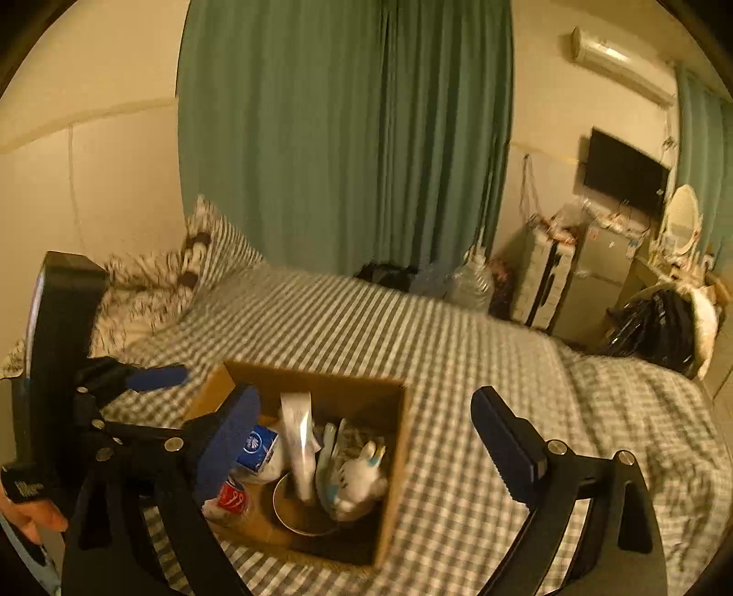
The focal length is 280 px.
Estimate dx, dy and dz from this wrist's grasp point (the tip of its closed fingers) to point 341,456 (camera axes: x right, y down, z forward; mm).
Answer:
(-28, 126, 148)

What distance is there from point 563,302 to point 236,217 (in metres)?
1.82

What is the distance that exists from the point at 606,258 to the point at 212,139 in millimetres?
2031

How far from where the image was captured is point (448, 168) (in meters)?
1.80

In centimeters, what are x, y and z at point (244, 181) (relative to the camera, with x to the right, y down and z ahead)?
(-46.0, -47.5, 92.4)

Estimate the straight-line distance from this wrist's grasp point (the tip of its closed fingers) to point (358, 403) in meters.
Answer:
0.18

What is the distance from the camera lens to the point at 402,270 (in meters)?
2.27

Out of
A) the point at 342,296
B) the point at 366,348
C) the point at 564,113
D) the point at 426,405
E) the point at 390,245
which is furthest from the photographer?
the point at 390,245

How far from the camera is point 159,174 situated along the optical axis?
54.8 centimetres

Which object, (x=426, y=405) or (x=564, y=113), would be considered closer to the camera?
(x=426, y=405)

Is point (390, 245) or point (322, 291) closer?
point (322, 291)

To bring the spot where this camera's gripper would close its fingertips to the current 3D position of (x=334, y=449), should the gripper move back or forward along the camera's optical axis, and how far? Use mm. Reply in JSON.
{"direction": "forward", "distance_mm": 156}

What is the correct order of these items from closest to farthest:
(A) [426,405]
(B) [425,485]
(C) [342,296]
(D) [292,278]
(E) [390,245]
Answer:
1. (B) [425,485]
2. (A) [426,405]
3. (C) [342,296]
4. (D) [292,278]
5. (E) [390,245]

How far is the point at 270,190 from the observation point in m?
1.06

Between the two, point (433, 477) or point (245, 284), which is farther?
point (245, 284)

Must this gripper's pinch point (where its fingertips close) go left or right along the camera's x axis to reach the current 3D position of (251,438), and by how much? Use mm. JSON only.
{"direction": "left", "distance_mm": 115}

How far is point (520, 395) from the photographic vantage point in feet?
1.22

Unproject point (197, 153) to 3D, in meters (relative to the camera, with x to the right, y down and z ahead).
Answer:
(-0.535, -0.488, 0.680)

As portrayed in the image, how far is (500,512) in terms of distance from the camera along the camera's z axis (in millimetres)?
231

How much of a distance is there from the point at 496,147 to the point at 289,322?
191.6 centimetres

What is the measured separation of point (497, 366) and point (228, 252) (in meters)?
0.63

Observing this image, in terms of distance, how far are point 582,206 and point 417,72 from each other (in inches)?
58.71

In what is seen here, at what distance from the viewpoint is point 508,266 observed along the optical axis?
184.1 centimetres

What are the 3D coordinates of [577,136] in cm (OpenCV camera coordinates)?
(142.9, -115.3, 123.9)

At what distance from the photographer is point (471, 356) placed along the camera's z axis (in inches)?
17.34

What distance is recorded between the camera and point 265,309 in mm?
551

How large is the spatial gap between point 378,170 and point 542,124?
50.58 inches
